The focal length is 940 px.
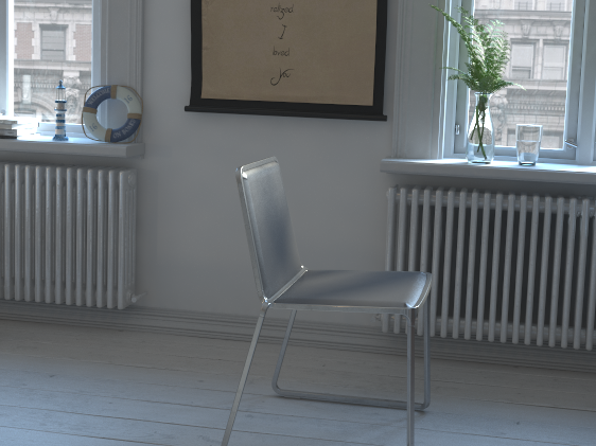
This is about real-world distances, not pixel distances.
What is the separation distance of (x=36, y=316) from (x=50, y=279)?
0.77 feet

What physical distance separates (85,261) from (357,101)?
1.25 metres

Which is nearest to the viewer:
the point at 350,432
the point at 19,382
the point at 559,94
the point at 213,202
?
the point at 350,432

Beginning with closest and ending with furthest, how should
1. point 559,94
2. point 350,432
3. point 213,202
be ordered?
point 350,432
point 559,94
point 213,202

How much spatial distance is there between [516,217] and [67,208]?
5.66 ft

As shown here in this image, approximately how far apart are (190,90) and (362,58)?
70cm

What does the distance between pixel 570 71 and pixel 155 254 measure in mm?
1768

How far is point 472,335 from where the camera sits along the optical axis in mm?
3568

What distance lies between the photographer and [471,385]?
10.7ft

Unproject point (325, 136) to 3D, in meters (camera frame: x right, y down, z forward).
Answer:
(0.10, -0.33, 3.59)

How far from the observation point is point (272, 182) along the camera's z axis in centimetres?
279

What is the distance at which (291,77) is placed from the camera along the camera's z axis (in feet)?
11.6

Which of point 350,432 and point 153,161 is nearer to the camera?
point 350,432

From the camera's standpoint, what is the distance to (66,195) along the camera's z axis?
3.75m

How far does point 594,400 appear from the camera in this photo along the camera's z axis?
10.3ft

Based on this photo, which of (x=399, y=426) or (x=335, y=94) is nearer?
(x=399, y=426)

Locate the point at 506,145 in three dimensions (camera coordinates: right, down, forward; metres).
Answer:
(0.80, -0.30, 3.56)

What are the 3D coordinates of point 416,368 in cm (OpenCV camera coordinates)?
(43, 53, 344)

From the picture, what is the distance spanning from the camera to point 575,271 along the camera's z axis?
136 inches

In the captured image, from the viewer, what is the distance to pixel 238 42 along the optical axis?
11.7 feet

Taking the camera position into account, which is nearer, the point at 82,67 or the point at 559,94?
the point at 559,94

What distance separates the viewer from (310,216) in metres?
3.64

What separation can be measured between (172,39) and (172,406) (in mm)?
1451
